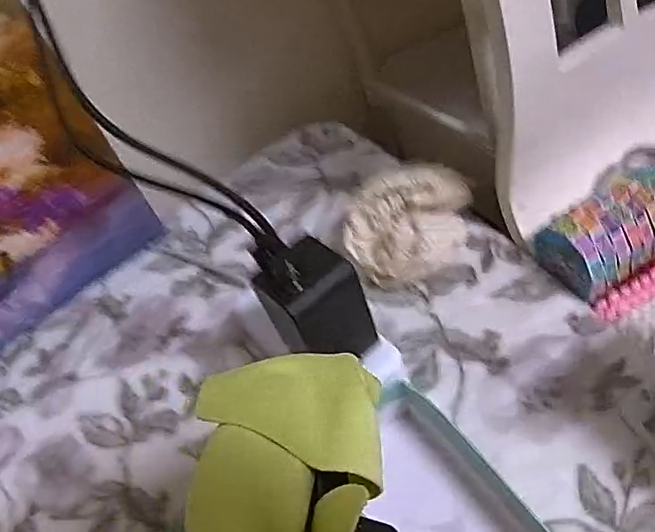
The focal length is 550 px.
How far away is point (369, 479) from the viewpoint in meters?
0.092

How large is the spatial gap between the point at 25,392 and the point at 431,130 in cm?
41.5

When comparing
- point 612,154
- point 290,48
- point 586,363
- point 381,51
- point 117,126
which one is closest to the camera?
point 586,363

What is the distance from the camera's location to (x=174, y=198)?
49.2cm

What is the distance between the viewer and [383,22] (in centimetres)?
53.3

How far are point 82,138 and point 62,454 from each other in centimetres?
24.4

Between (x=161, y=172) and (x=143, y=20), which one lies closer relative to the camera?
(x=143, y=20)

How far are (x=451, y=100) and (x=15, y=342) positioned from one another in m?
0.453

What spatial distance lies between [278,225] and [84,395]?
0.649ft

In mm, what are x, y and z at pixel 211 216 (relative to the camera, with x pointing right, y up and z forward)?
(-101, 44, 469)

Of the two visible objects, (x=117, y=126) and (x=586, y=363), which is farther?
(x=117, y=126)

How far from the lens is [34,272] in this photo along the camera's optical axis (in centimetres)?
42.5

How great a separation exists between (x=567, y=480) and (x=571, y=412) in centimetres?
3.8

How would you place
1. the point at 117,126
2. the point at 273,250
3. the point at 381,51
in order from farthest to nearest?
the point at 381,51 → the point at 117,126 → the point at 273,250

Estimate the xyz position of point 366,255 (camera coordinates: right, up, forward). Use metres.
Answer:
(0.025, 0.007, 0.356)

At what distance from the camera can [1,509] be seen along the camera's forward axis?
31.1 cm

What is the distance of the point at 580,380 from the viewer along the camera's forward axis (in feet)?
0.877

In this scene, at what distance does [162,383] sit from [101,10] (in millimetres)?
316

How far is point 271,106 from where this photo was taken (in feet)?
1.719

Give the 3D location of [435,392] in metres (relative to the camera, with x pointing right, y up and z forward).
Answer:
(0.060, -0.068, 0.290)

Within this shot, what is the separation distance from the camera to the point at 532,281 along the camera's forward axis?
0.322m

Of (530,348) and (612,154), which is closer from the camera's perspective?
(530,348)

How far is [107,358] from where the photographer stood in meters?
0.384
